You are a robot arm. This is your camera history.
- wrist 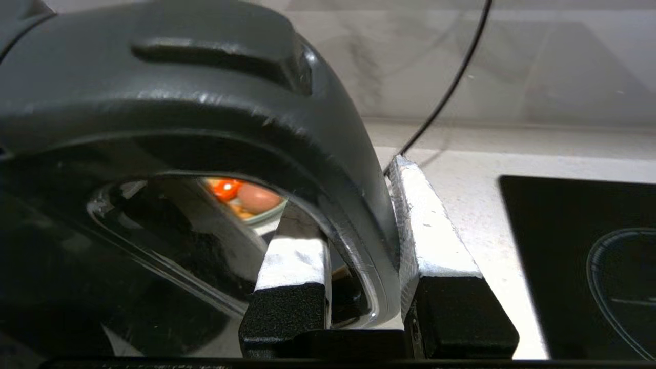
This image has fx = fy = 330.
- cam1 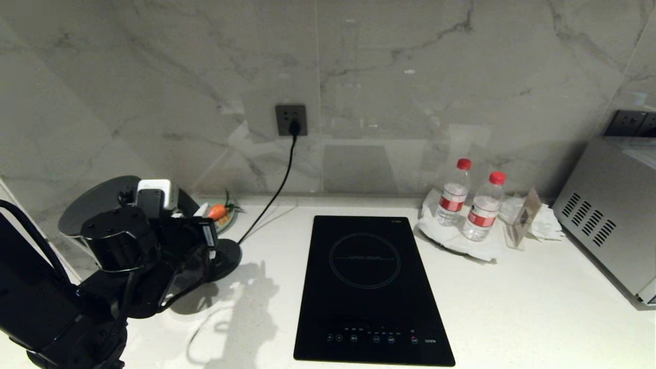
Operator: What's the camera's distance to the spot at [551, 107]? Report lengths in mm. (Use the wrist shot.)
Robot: 448 millimeters
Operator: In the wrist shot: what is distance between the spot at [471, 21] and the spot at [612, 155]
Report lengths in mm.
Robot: 311 millimeters
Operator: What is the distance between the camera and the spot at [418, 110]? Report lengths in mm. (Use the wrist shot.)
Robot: 467 millimeters
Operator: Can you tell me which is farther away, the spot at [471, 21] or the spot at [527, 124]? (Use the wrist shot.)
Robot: the spot at [527, 124]
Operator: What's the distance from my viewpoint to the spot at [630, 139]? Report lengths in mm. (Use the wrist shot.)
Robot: 470 millimeters
